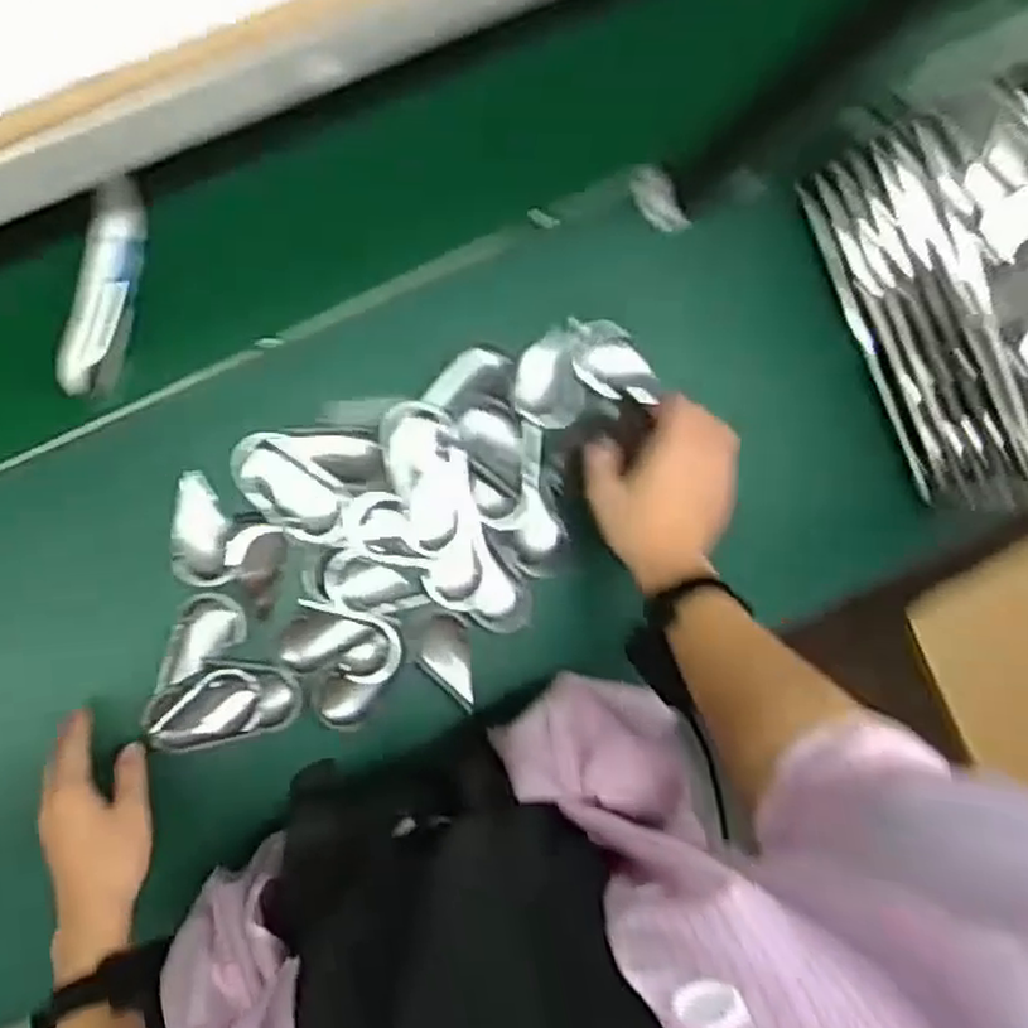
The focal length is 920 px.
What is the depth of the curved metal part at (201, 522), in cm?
72.2
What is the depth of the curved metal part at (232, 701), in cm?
73.0
